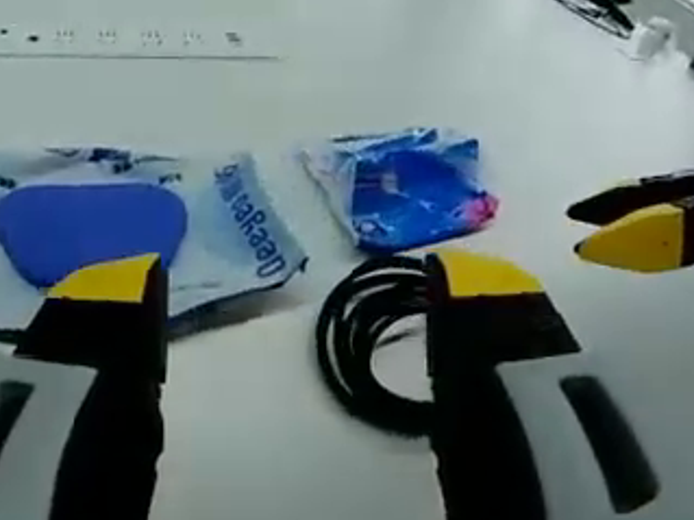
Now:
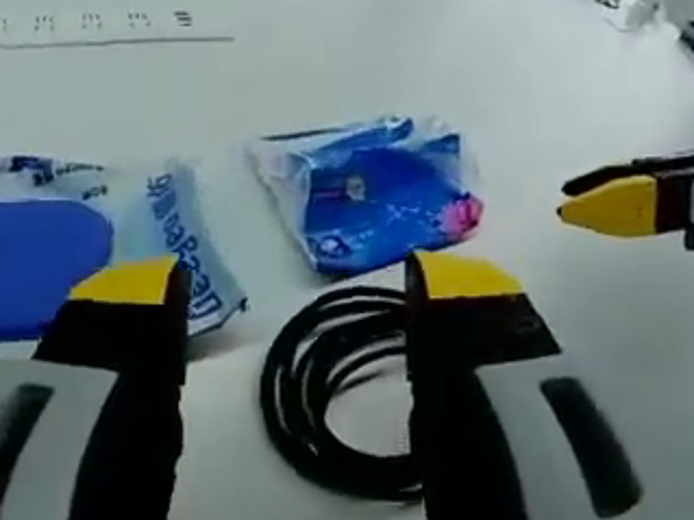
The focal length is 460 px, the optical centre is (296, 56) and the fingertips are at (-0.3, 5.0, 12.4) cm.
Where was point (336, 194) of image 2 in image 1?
[375, 185]
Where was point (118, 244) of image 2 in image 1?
[191, 222]
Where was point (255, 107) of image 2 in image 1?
[303, 115]
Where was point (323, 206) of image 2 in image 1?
[365, 194]
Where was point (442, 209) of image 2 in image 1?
[463, 203]
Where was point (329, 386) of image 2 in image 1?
[371, 337]
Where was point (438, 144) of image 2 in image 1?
[460, 148]
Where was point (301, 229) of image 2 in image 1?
[347, 211]
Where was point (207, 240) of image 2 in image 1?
[273, 214]
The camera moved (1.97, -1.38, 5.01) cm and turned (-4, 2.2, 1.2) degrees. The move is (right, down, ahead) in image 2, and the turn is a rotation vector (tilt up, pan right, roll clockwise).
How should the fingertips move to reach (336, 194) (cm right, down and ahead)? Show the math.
In image 1: (375, 185)
Lens distortion: small
Corrected for the turn = (375, 185) rotated by (4, -2.2, -1.2) degrees = (358, 149)
Shift in y = 149 − 194 = -45 px
Pixels from centre = 149 − 56 = 93 px
Depth = (focal length × move down − pixels from centre × move ahead) / shift = (460 × (-1.38) − 93 × 5.01) / (-45) = (-634.8 − 465.93) / (-45) = -1100.73 / (-45) = 24.5 cm
Right of the camera ≈ 2.2 cm
Down from the camera ≈ 7.6 cm
From the fingertips = (right, down, depth) − fingertips = (2.2, 7.6, 24.5) − (-0.3, 5.0, 12.4) = (2.5, 2.6, 12.1) cm
Is that point where the fingertips would close? no
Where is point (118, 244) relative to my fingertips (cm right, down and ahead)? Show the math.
In image 1: (191, 222)
Lens distortion: too large to triangulate
Depth by eye ≈ 19.5 cm
Right of the camera ≈ -8.5 cm
Down from the camera ≈ 9.0 cm
From the fingertips = (right, down, depth) − fingertips = (-8.5, 9.0, 19.5) − (-0.3, 5.0, 12.4) = (-8.2, 4.0, 7.1) cm
Is that point where the fingertips would close? no
